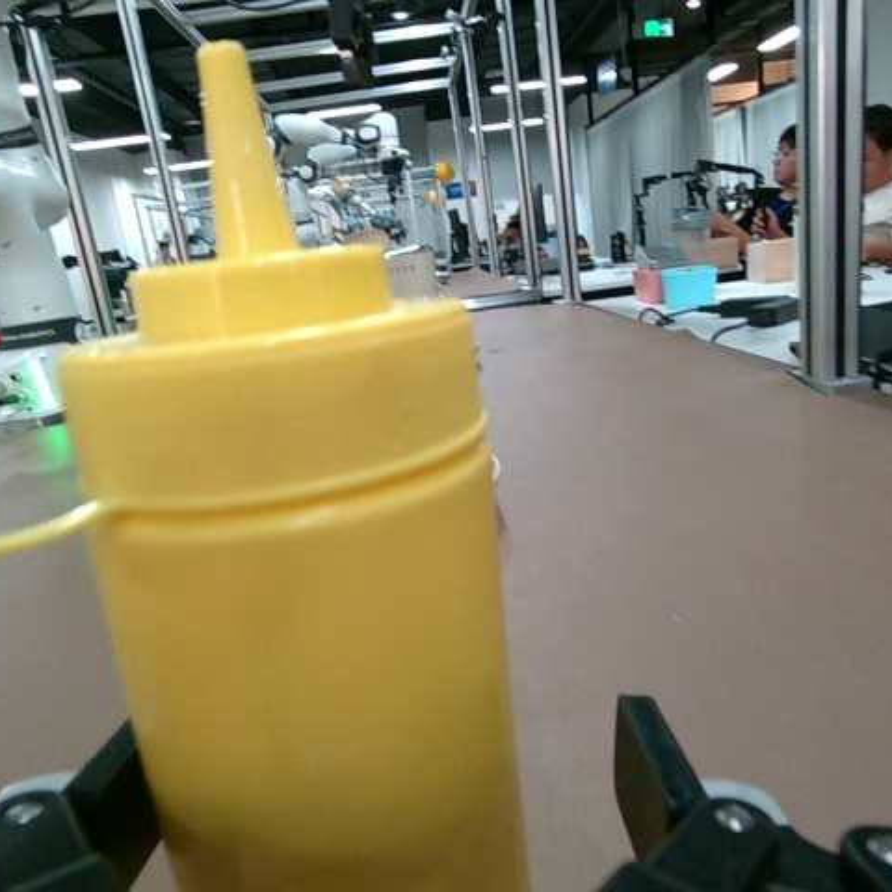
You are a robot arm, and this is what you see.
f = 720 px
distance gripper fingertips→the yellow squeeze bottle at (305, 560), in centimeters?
about 9.0 centimeters

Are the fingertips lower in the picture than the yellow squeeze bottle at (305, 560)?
yes

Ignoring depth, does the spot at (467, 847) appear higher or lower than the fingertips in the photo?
lower

